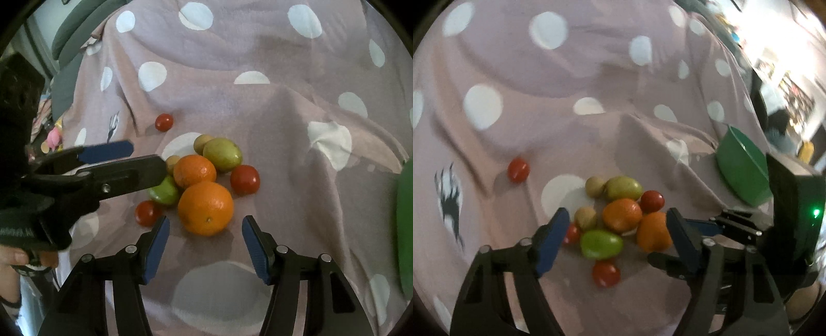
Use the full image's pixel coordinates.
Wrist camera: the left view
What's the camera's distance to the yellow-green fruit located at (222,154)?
15.4 centimeters
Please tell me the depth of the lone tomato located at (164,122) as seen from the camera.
24.6 centimeters
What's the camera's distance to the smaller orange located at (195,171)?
14.2 centimeters
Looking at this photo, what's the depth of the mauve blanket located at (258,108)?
20.8 centimeters
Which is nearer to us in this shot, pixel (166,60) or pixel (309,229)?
pixel (309,229)
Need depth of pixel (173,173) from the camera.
15.6 centimeters
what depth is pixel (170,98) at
25.3 centimeters
